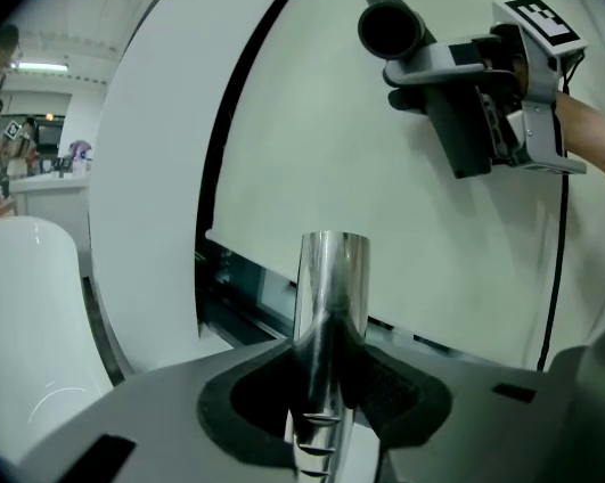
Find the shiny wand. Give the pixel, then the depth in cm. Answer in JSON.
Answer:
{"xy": [332, 280], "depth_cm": 7.5}

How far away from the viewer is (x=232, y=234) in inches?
12.75

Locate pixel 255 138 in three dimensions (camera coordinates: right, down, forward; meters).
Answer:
(-0.085, -0.183, 0.282)

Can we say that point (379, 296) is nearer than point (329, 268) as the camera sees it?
No

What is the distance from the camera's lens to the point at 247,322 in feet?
1.577

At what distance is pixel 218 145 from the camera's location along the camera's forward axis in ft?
1.079

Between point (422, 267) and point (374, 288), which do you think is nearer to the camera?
point (422, 267)

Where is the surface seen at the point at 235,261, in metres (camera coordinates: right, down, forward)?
(-0.267, 0.076, 0.662)

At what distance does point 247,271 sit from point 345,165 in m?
0.539

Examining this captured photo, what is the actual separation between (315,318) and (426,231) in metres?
0.170

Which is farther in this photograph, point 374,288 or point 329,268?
point 374,288

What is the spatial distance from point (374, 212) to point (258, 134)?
24.0 cm

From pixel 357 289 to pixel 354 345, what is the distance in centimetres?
2.8

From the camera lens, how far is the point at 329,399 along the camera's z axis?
64 mm

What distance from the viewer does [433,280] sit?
16.4 centimetres

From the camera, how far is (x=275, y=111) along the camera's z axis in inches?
10.19

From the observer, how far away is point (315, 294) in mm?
77

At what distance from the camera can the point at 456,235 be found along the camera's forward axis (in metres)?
0.149
